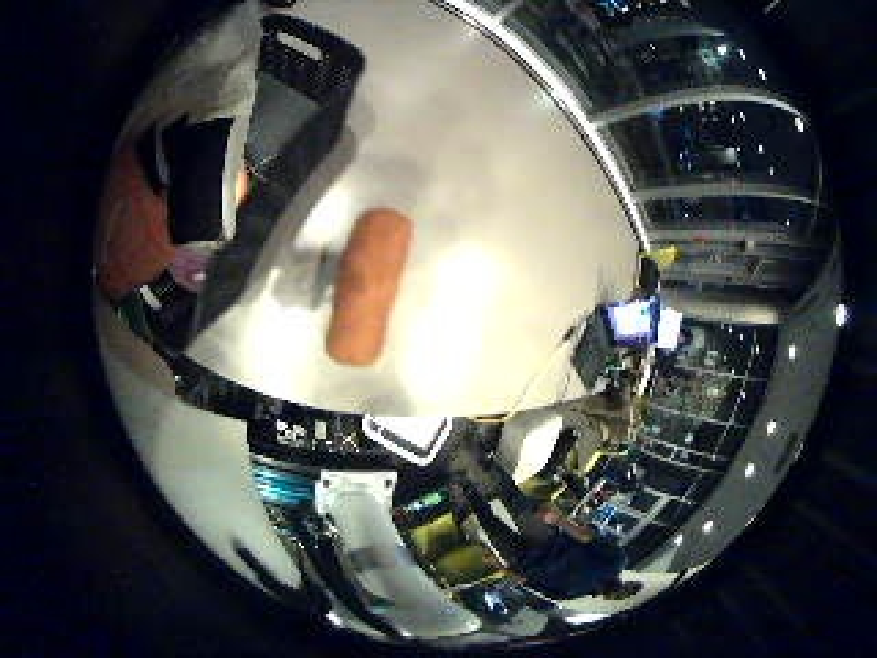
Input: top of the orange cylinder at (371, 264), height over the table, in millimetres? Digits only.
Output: 81
